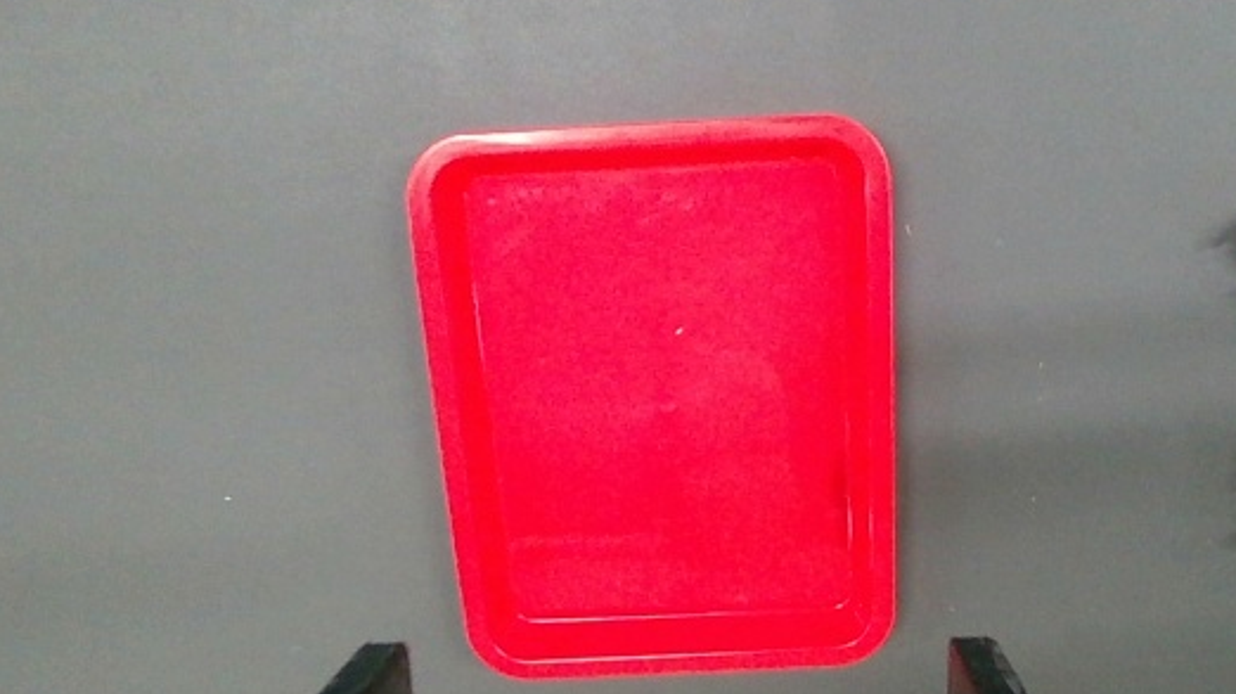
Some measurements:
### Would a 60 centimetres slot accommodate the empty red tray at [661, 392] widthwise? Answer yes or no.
yes

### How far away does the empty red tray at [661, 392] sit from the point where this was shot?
around 55.2 centimetres

